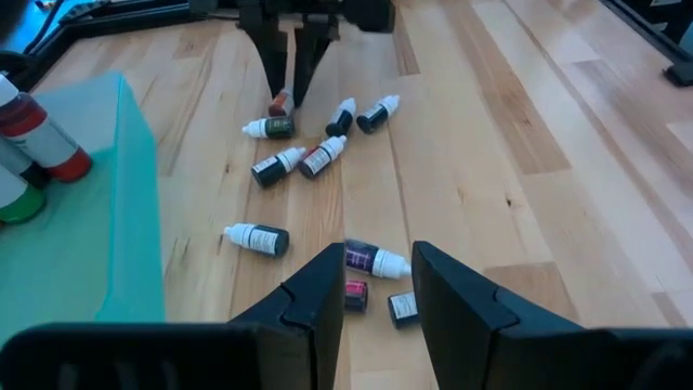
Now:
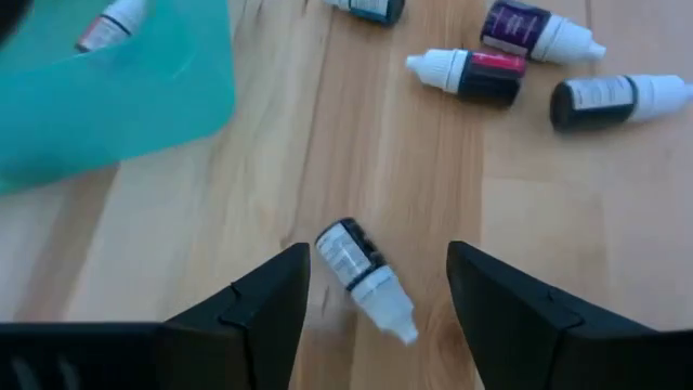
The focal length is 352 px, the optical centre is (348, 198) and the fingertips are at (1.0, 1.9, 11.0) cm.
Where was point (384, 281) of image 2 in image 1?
out of view
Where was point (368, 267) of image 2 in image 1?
out of view
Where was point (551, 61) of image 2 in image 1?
[385, 277]
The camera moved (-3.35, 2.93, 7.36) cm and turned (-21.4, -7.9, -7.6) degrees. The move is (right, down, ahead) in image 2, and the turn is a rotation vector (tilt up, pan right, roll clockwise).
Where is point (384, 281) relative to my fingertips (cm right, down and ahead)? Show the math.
Same point in image 1: out of view, so can't triangulate
Estimated depth ≈ 12.2 cm
Right of the camera = (x - centre x) × depth / focal length = (384 - 348) × 12.2 / 352 = 1.2 cm
Down from the camera = (y - centre y) × depth / focal length = (281 - 198) × 12.2 / 352 = 2.9 cm
From the fingertips = (right, down, depth) - fingertips = (1.2, 2.9, 12.2) - (1.0, 1.9, 11.0) = (0.2, 1.0, 1.2) cm
Between the fingers? maybe
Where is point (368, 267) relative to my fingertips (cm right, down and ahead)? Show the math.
Same point in image 1: out of view, so can't triangulate
Estimated depth ≈ 12.2 cm
Right of the camera = (x - centre x) × depth / focal length = (368 - 348) × 12.2 / 352 = 0.7 cm
Down from the camera = (y - centre y) × depth / focal length = (267 - 198) × 12.2 / 352 = 2.4 cm
From the fingertips = (right, down, depth) - fingertips = (0.7, 2.4, 12.2) - (1.0, 1.9, 11.0) = (-0.3, 0.5, 1.2) cm
Between the fingers? maybe
